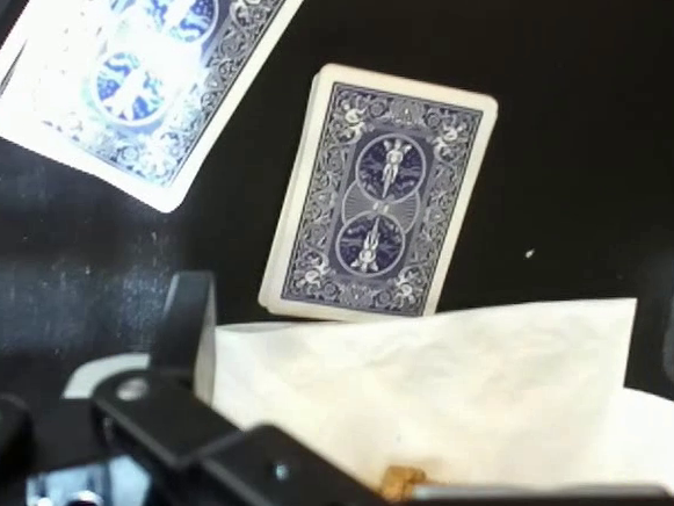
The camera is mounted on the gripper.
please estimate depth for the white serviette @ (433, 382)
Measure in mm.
336mm

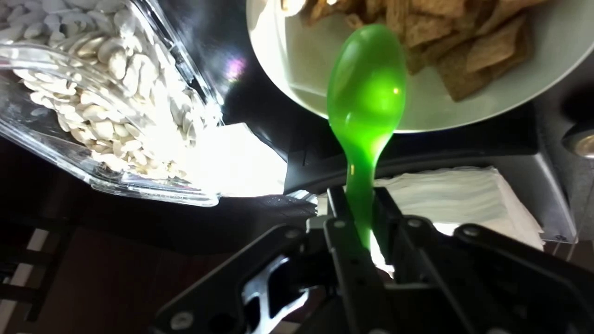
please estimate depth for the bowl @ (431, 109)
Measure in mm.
160mm

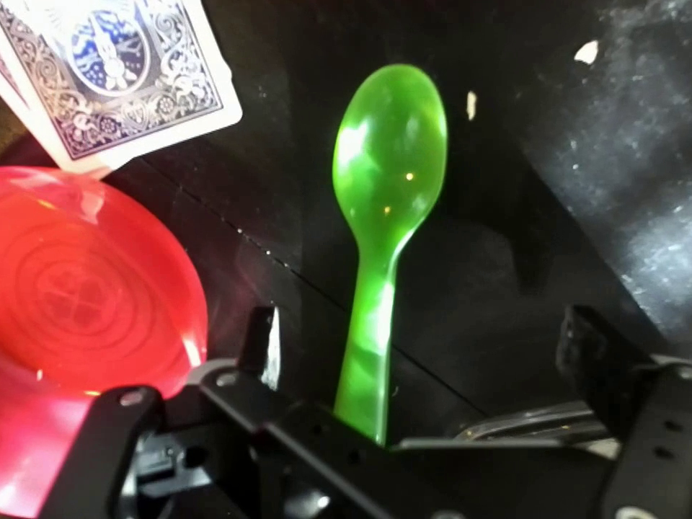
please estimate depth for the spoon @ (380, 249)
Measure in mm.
163mm

